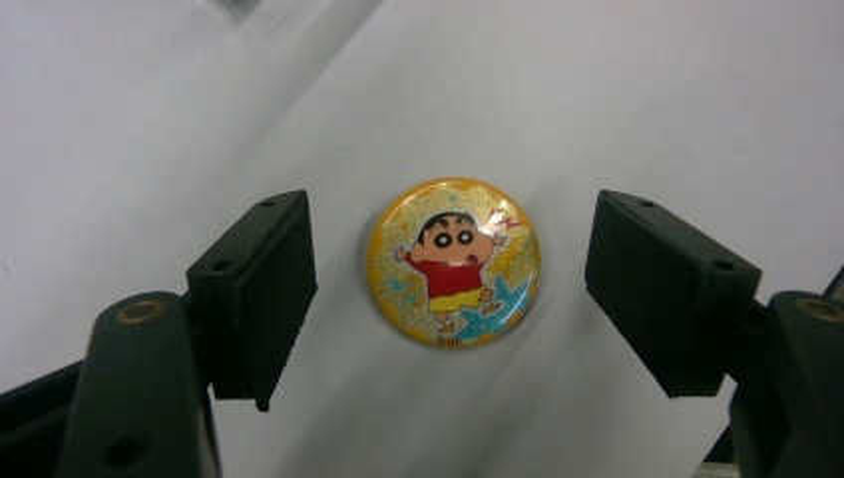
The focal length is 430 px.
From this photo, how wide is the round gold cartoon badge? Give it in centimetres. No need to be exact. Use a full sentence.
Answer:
Measured across, the round gold cartoon badge comes to 4 cm.
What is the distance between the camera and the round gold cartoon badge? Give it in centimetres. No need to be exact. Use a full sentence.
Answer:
The round gold cartoon badge has a depth from the camera of 11 cm.
